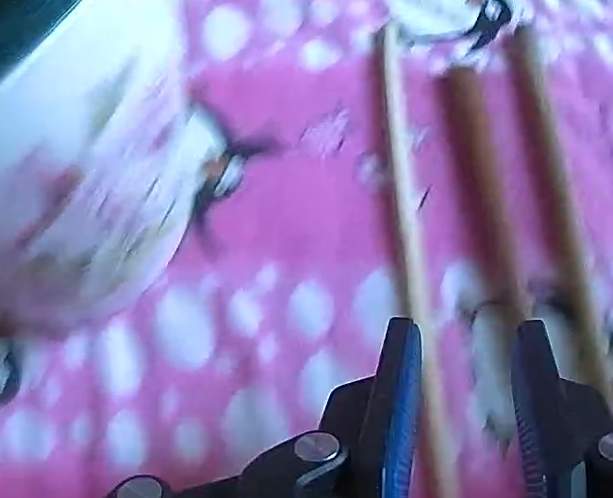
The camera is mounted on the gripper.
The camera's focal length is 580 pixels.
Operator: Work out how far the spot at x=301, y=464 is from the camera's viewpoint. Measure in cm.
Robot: 8.4 centimetres.
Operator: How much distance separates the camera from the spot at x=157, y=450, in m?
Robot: 0.158 metres.
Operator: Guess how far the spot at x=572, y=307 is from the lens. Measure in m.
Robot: 0.167 metres.
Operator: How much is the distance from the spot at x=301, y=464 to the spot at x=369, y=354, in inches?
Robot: 3.3 inches.
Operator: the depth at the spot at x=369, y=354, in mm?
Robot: 166 millimetres.
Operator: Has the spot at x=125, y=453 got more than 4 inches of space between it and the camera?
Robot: Yes.
